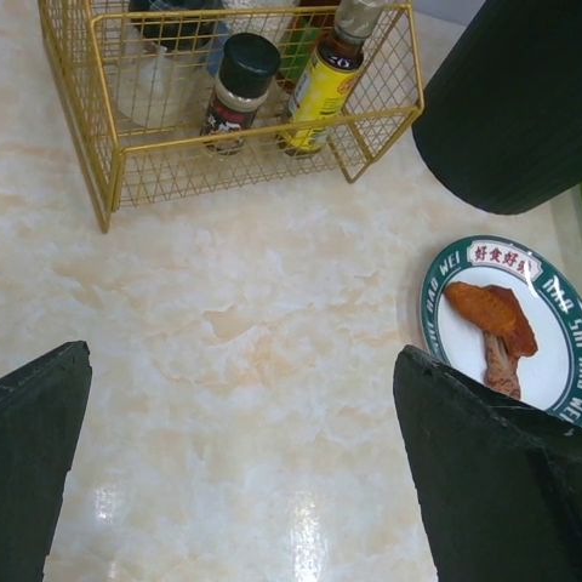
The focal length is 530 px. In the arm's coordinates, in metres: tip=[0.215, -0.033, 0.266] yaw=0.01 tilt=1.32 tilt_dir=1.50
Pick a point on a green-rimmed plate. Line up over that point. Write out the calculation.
Green-rimmed plate: at (483, 260)
Spot straight below the gripper: (140, 464)
Error right in the picture ≈ 0.322 m
Error up in the picture ≈ 0.202 m
Picture right, in the arm's axes = (cos(yaw), sin(yaw)) = (cos(0.01), sin(0.01)) = (1.000, 0.010)
Picture up, in the arm's axes = (-sin(yaw), cos(yaw)) = (-0.010, 1.000)
Move = error right · picture right + error up · picture up = 0.322 · (1.000, 0.010) + 0.202 · (-0.010, 1.000) = (0.320, 0.205) m
New position = tip + move = (0.215, -0.033) + (0.320, 0.205) = (0.535, 0.172) m
Length of the move = √(0.320² + 0.205²) = 0.380 m
Lined up to begin with (within 0.02 m)? 0.380 ≥ 0.02, so no
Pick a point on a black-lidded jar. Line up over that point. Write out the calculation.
Black-lidded jar: at (251, 61)
Spot straight below the gripper: (140, 464)
Error right in the picture ≈ 0.041 m
Error up in the picture ≈ 0.250 m
Picture right, in the arm's axes = (cos(yaw), sin(yaw)) = (cos(0.01), sin(0.01)) = (1.000, 0.010)
Picture up, in the arm's axes = (-sin(yaw), cos(yaw)) = (-0.010, 1.000)
Move = error right · picture right + error up · picture up = 0.041 · (1.000, 0.010) + 0.250 · (-0.010, 1.000) = (0.038, 0.250) m
New position = tip + move = (0.215, -0.033) + (0.038, 0.250) = (0.253, 0.217) m
Length of the move = √(0.038² + 0.250²) = 0.253 m
Lined up to begin with (within 0.02 m)? 0.253 ≥ 0.02, so no
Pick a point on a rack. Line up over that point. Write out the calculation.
Rack: at (154, 176)
Spot straight below the gripper: (140, 464)
Error right in the picture ≈ -0.007 m, ignoring height (the point only appears right of the landing spot because of the viewpoint)
Error up in the picture ≈ 0.245 m
Picture right, in the arm's axes = (cos(yaw), sin(yaw)) = (cos(0.01), sin(0.01)) = (1.000, 0.010)
Picture up, in the arm's axes = (-sin(yaw), cos(yaw)) = (-0.010, 1.000)
Move = error right · picture right + error up · picture up = -0.007 · (1.000, 0.010) + 0.245 · (-0.010, 1.000) = (-0.009, 0.245) m
New position = tip + move = (0.215, -0.033) + (-0.009, 0.245) = (0.206, 0.212) m
Length of the move = √((-0.009)² + 0.245²) = 0.245 m
Lined up to begin with (within 0.02 m)? 0.245 ≥ 0.02, so no
